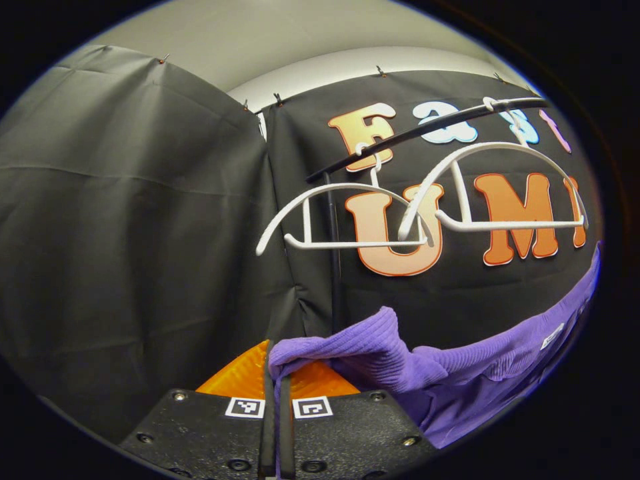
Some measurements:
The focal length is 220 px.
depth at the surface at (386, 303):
26.0 inches.
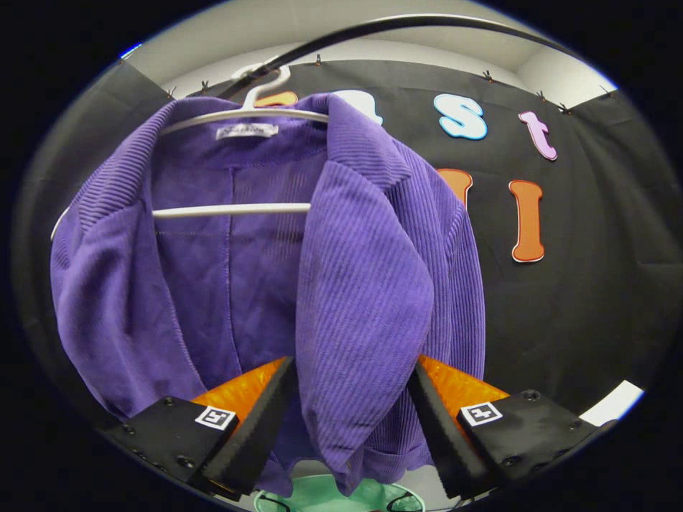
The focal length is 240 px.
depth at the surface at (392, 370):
3.9 inches.
